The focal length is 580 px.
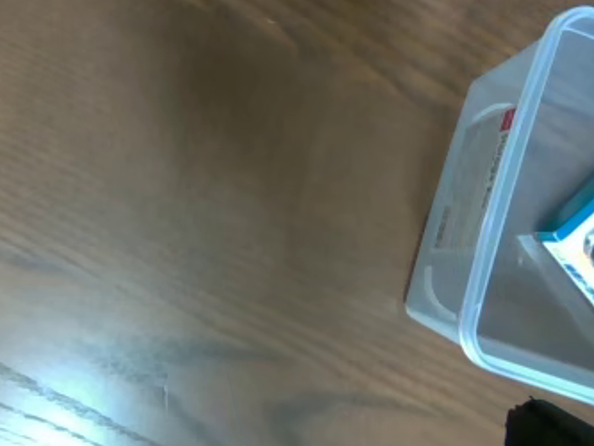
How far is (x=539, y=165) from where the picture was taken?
1.329 feet

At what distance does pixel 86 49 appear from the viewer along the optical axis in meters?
0.337

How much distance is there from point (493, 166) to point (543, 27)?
0.149 meters

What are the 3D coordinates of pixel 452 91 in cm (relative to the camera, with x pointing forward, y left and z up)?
(39.3, -10.0, 8.6)

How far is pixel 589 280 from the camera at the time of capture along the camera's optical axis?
1.244ft

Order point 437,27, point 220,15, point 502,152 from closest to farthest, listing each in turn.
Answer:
point 502,152 < point 220,15 < point 437,27

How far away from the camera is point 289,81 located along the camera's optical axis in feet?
1.203

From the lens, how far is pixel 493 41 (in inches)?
15.79

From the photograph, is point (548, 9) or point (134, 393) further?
point (548, 9)

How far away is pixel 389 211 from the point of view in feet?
1.250

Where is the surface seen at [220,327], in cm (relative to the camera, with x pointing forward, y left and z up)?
(35.3, 4.8, -6.4)

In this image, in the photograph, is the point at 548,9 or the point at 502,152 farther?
the point at 548,9

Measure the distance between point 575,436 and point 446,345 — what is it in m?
0.314

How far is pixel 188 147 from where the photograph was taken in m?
0.351

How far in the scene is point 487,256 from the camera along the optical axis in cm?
29.1

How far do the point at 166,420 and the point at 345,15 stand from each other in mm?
277

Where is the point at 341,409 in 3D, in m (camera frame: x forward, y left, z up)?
(0.371, -0.027, -0.118)

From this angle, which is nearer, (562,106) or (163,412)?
(163,412)

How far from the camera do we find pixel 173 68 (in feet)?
1.146

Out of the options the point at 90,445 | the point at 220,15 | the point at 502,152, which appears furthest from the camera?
the point at 220,15

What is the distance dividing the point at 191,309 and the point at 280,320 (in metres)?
0.056

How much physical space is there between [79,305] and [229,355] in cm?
9.6

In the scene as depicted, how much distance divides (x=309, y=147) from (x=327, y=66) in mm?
53
